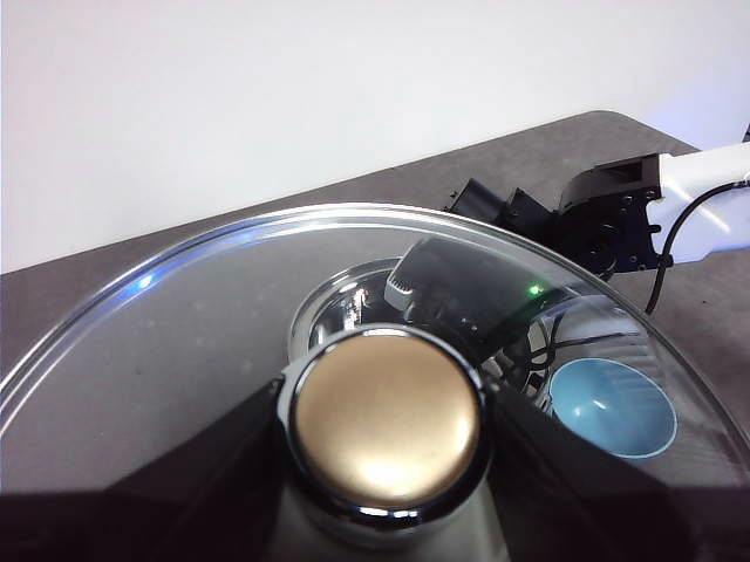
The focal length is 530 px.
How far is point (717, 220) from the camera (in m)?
0.372
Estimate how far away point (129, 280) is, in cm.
18.0
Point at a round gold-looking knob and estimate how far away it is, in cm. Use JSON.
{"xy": [387, 410], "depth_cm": 10.1}
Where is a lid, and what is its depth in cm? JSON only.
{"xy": [176, 342], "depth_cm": 17.7}
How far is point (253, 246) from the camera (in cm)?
19.7
